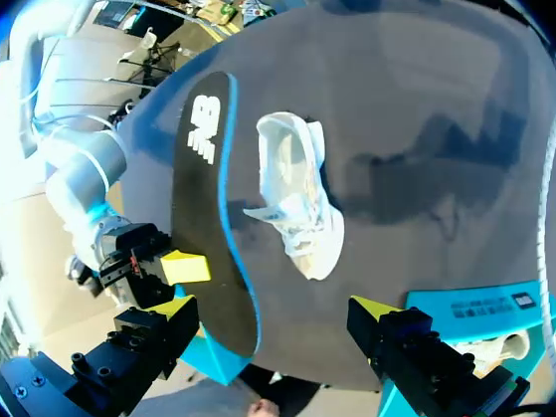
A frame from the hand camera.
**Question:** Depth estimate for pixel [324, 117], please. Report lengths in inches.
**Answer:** 13.9 in.

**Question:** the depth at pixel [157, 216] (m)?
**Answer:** 0.644 m.

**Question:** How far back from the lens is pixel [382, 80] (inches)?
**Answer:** 11.4 in.

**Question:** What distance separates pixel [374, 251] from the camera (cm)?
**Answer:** 34.4 cm.

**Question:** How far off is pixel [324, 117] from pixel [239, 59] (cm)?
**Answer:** 27.2 cm.

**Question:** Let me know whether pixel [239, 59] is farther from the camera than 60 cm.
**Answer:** No.

